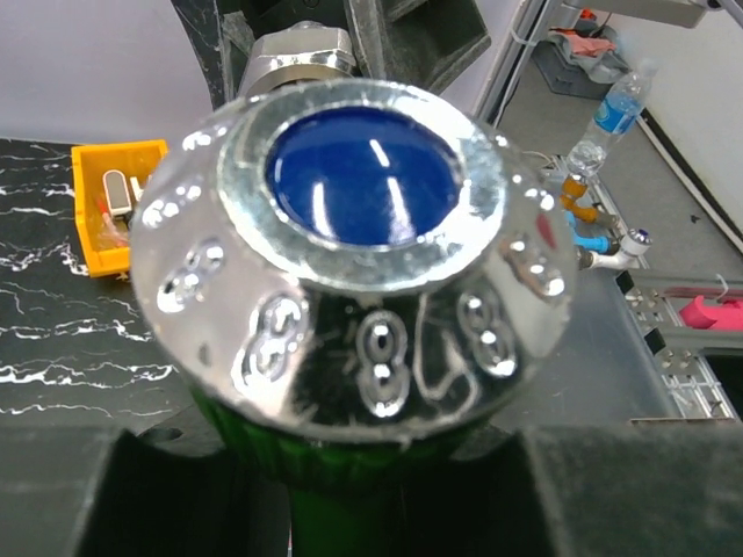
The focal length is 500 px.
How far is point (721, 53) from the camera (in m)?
2.30
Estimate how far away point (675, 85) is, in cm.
257.9
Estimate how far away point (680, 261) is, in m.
2.06
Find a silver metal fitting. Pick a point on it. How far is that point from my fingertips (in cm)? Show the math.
Where the fingertips would meet: pixel (333, 343), depth ~ 14.9 cm
Silver metal fitting: pixel (304, 52), depth ~ 12.2 cm
Forward = object depth - fingertip depth = 12.2 - 14.9 = -2.7 cm
Right of the fingertips ~ -0.7 cm
Down from the fingertips ~ -7.4 cm
Total distance = sqrt(forward**2 + right**2 + down**2) = sqrt((-2.7)**2 + (-0.7)**2 + (-7.4)**2) = 7.9 cm
